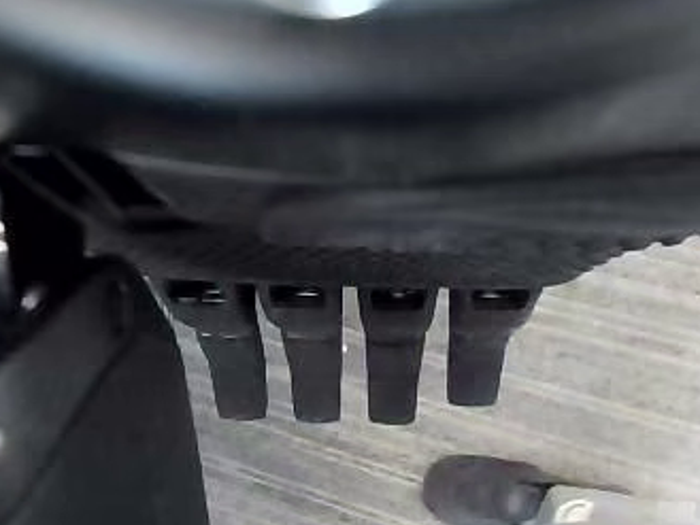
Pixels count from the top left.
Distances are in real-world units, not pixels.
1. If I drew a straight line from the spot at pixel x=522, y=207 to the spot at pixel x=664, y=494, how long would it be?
Approx. 0.622 meters.
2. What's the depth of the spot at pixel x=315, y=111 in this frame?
Approx. 0.057 meters.
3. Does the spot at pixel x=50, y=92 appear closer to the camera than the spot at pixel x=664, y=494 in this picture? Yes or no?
Yes.
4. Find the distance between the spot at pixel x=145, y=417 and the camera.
Approx. 0.071 meters.
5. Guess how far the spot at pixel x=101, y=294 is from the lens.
Approx. 0.065 meters.
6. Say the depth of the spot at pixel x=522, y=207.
Approx. 0.067 meters.
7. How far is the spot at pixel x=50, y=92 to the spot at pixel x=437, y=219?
Approx. 0.037 meters.
